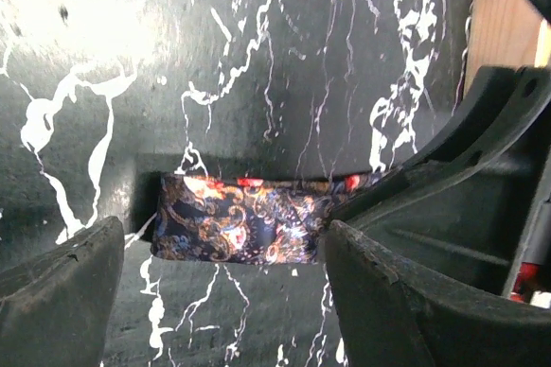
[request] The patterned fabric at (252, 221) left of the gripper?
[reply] No
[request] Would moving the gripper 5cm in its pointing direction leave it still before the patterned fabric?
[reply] No
